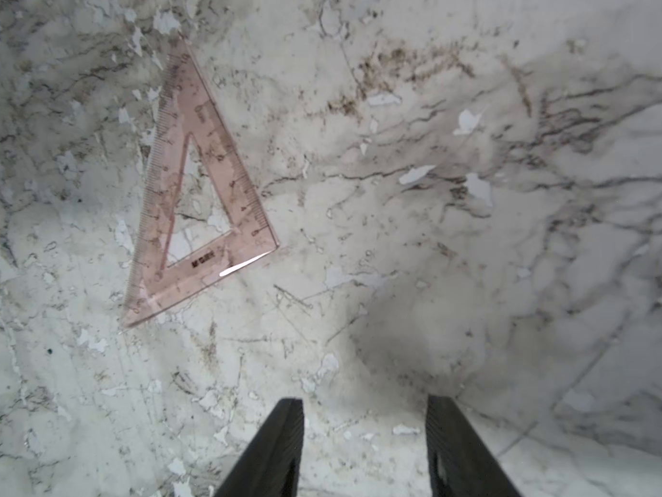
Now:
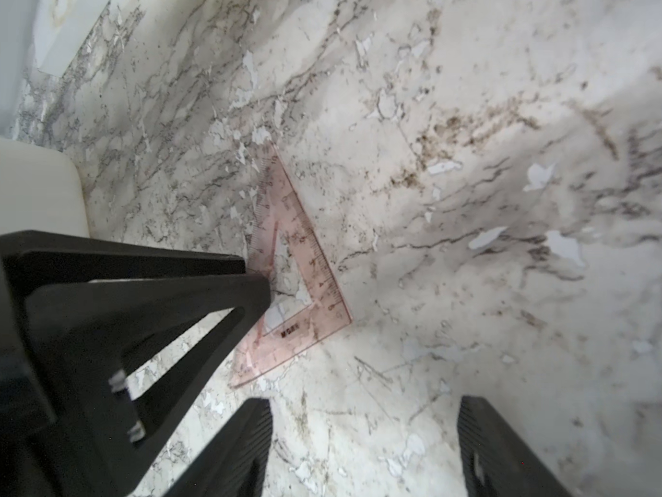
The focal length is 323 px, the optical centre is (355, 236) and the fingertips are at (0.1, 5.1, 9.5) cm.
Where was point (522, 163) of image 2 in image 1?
[455, 107]
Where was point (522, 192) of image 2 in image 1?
[451, 135]
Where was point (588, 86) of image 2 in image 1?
[519, 45]
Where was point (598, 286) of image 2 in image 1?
[500, 223]
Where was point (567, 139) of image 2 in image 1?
[495, 91]
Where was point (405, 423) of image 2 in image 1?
[322, 345]
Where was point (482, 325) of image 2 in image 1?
[403, 254]
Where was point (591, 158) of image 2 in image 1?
[511, 112]
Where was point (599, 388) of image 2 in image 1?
[489, 306]
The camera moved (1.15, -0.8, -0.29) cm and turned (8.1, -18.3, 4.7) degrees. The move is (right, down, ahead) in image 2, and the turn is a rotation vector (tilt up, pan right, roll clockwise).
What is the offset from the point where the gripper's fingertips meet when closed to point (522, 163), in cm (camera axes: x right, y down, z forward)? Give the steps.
Match in image 1: (455, 107)
Lens distortion: small
Without the rotation = (455, 107) rotated by (-8.1, 18.3, -4.7) degrees = (565, 129)
Shift in x = 565 - 522 = 43 px
Pixels from centre = 565 - 355 = 210 px
Depth = (focal length * move right - pixels from centre * move ahead) / shift = (323 * 1.15 - 210 * (-0.29)) / 43 = (371.45 - (-60.9)) / 43 = 432.35 / 43 = 10.1 cm
Right of the camera: about 5.2 cm
Down from the camera: about -2.1 cm
From the fingertips = (right, down, depth) - fingertips = (5.2, -2.1, 10.1) - (0.1, 5.1, 9.5) = (5.1, -7.2, 0.6) cm
If I closed now, would that point be between the fingertips? no
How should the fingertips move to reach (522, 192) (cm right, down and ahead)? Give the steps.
Match in image 1: (451, 135)
Lens distortion: small
Without the rotation = (451, 135) rotated by (-8.1, 18.3, -4.7) degrees = (565, 159)
Shift in x = 565 - 522 = 43 px
Pixels from centre = 565 - 355 = 210 px
Depth = (focal length * move right - pixels from centre * move ahead) / shift = (323 * 1.15 - 210 * (-0.29)) / 43 = (371.45 - (-60.9)) / 43 = 432.35 / 43 = 10.1 cm
Right of the camera = (x - centre x) * depth / focal length = (522 - 355) * 10.1 / 323 = 5.2 cm
Down from the camera = (y - centre y) * depth / focal length = (192 - 236) * 10.1 / 323 = -1.4 cm
From the fingertips = (right, down, depth) - fingertips = (5.2, -1.4, 10.1) - (0.1, 5.1, 9.5) = (5.1, -6.5, 0.6) cm
If I closed now, would that point be between the fingertips? no
